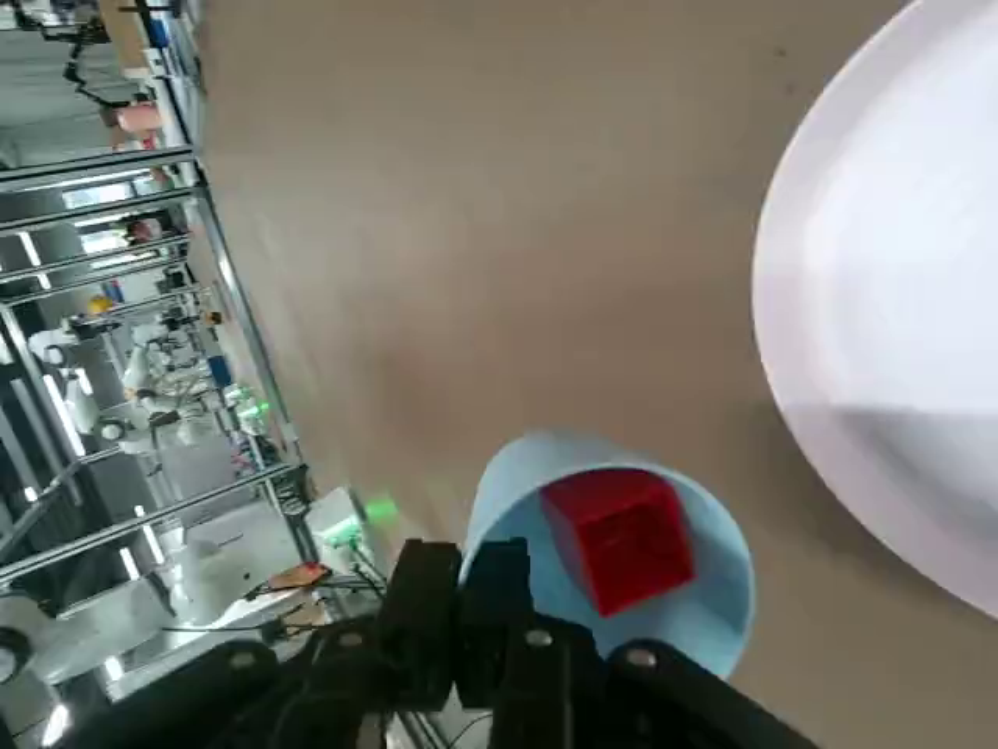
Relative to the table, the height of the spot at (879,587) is 0 millimeters.
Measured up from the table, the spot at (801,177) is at 16 millimeters.
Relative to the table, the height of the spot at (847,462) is 16 millimeters.
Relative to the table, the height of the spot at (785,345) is 17 millimeters.
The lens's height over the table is 197 millimeters.
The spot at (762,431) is 0 millimeters above the table.
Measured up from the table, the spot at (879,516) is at 19 millimeters.
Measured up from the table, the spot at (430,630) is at 178 millimeters.
